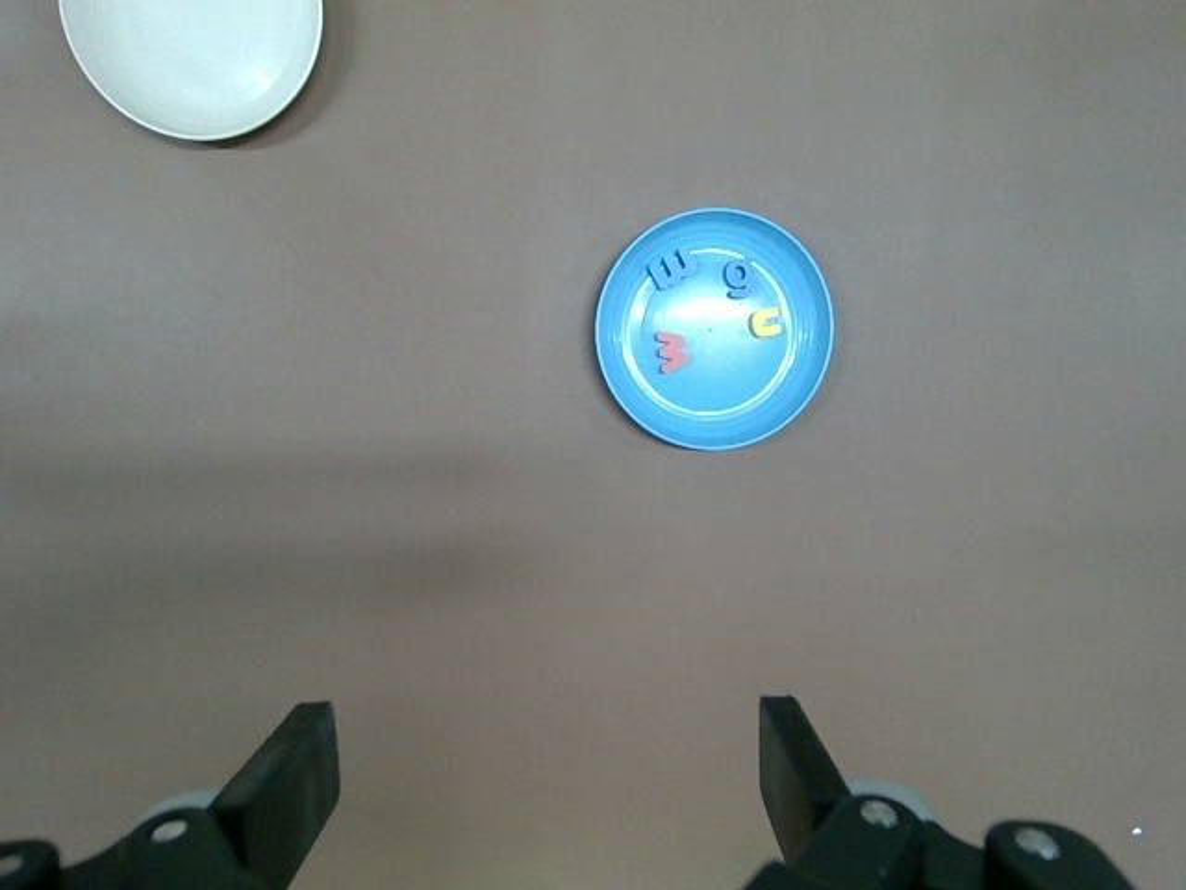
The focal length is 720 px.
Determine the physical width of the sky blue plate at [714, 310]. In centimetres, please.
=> 19.7
